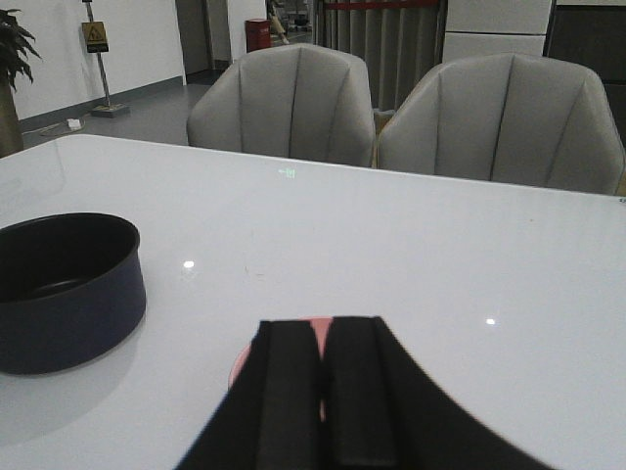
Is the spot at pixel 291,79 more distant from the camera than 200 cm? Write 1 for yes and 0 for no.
0
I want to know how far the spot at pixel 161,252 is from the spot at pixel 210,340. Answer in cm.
Approximately 19.8 cm.
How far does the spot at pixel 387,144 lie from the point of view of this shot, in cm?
It's roughly 106.3 cm from the lens.
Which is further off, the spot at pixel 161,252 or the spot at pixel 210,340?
the spot at pixel 161,252
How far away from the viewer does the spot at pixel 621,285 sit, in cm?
About 55.3 cm.
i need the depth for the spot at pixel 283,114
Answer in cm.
The depth is 124.9 cm.
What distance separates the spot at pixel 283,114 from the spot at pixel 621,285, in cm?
88.9 cm or so.
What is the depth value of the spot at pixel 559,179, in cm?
It's 98.9 cm away.
